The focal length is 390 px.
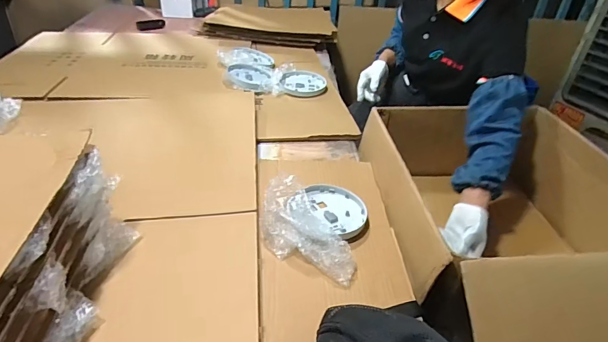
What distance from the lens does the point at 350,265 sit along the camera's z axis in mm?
589

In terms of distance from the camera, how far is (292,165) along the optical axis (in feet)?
2.68

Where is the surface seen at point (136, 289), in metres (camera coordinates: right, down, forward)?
(-0.224, 0.158, 0.524)

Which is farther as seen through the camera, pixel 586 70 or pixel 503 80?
pixel 586 70

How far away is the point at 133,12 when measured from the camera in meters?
1.52

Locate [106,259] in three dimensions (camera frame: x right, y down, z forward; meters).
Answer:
(-0.277, 0.124, 0.548)

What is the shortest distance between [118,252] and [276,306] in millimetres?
242

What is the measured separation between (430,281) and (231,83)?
73.5cm

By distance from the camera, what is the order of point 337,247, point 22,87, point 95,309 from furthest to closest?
1. point 22,87
2. point 337,247
3. point 95,309

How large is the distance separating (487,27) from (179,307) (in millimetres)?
825

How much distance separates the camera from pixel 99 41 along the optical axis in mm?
1262

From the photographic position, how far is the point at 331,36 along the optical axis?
138.5 cm

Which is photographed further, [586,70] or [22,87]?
[586,70]

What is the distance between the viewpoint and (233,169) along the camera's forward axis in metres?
0.75

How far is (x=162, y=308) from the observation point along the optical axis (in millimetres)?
505

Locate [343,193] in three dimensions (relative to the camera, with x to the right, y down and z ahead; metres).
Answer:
(0.073, 0.043, 0.735)

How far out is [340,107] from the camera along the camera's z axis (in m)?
1.01

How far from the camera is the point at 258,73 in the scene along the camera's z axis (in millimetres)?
1115

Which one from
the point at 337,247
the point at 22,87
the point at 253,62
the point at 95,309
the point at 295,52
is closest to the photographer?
the point at 95,309

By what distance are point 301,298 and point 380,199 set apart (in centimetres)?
27.1

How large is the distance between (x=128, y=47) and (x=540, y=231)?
1.25 meters

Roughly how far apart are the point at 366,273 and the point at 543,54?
1785 millimetres

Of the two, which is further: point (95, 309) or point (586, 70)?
point (586, 70)
